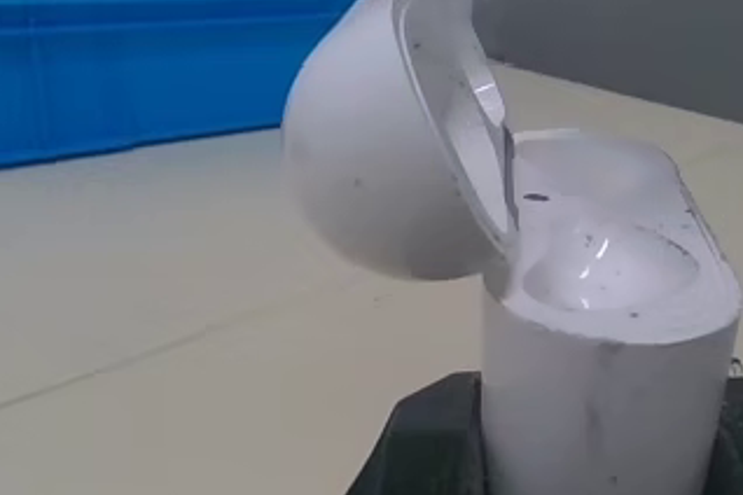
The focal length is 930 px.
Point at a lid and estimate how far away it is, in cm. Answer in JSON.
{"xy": [393, 127], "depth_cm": 6.5}
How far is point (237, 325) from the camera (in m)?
0.327
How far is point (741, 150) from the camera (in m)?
0.594
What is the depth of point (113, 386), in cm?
28.7
